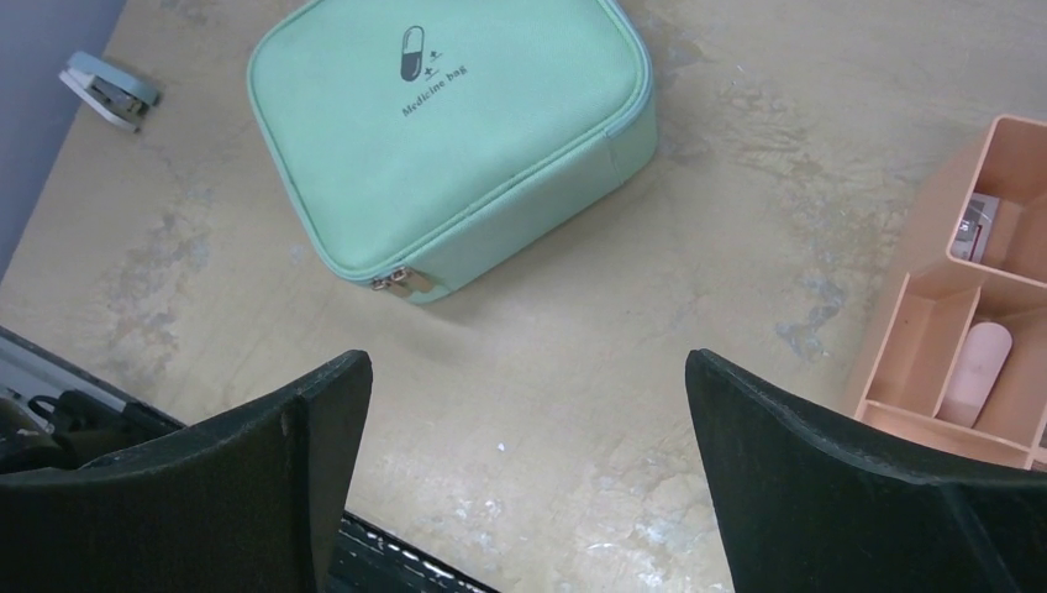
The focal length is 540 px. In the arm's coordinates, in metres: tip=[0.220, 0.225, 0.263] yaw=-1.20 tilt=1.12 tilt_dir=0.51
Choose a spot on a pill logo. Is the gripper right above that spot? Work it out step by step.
Pill logo: at (412, 50)
Where the gripper would land: (624, 394)
Gap right in the image ~ -0.124 m
Gap up in the image ~ 0.228 m
Image right, in the arm's axes = (cos(yaw), sin(yaw)) = (cos(-1.20), sin(-1.20)) = (0.362, -0.932)
Image up, in the arm's axes = (-sin(yaw), cos(yaw)) = (0.932, 0.362)
Move = gap right * image right + gap up * image up = -0.124 * (0.362, -0.932) + 0.228 * (0.932, 0.362) = (0.168, 0.198) m
Target = tip + move = (0.220, 0.225) + (0.168, 0.198) = (0.388, 0.423) m
Distance to move = sqrt(0.168**2 + 0.198**2) = 0.260 m
Lined up (within 0.02 m)? 0.260 >= 0.02, so no
